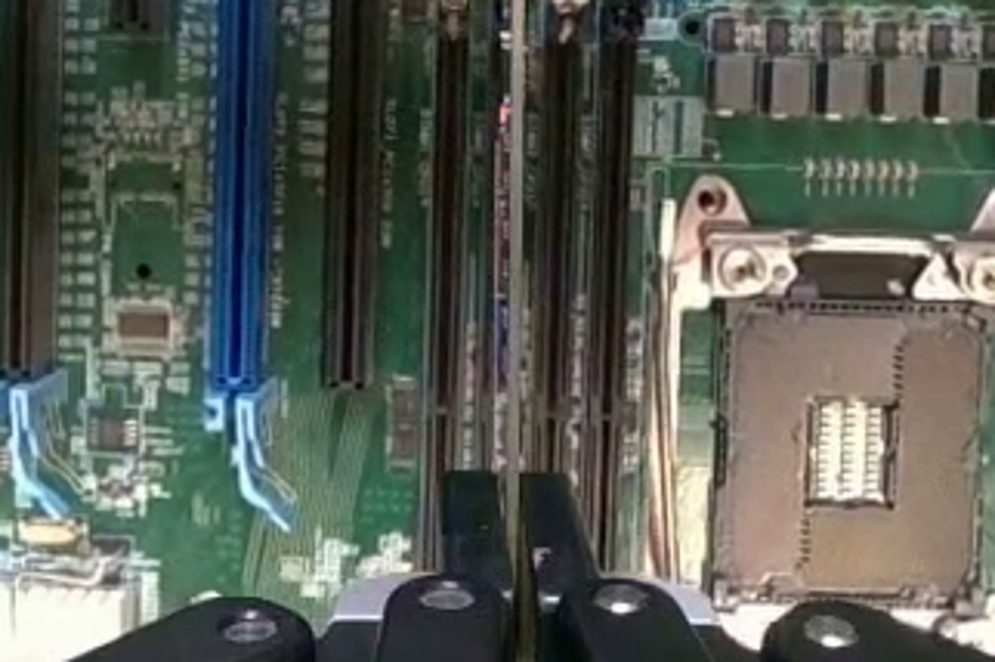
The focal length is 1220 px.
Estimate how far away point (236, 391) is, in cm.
22.2
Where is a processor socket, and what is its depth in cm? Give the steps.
Position in the image: (851, 419)
Endpoints: (723, 449), (976, 462)
Size in the image = √((976 - 723)² + (462 - 449)²) = 253 px
True size ≈ 4.8 cm
Distance = focal length × true size / size in the image = 1220 × 4.8 / 253 = 23.1 cm
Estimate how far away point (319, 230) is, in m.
0.23
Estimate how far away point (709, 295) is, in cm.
22.9
